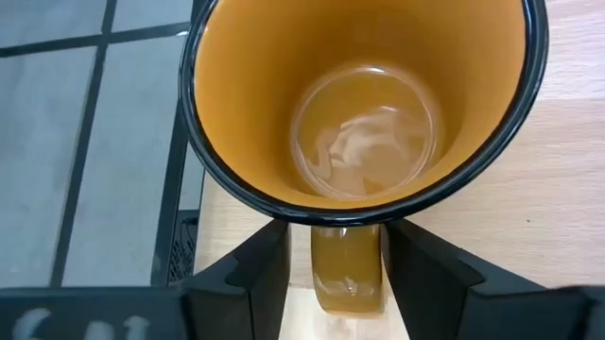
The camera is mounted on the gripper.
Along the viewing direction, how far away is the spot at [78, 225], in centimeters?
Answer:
135.6
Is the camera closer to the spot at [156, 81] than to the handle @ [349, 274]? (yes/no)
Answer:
no
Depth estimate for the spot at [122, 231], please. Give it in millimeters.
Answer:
1286
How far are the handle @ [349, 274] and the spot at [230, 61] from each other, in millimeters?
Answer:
84
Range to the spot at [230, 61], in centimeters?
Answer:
10.5
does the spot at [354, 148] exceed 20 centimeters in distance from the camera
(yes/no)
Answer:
no
